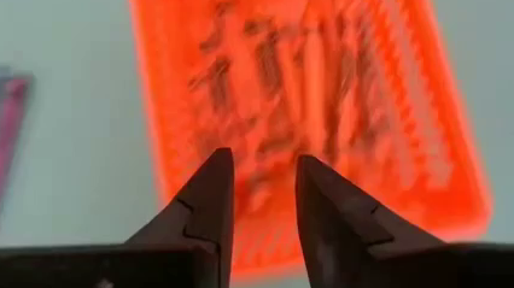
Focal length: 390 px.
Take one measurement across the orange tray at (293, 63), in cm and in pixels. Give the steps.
Actual size ≈ 10.9 cm
Edges: (147, 102), (442, 46)
Size in the image = √((442 − 147)² + (102 − 46)²) = 300 px
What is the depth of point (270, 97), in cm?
19.2
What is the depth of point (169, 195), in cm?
13.7
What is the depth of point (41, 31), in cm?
21.4
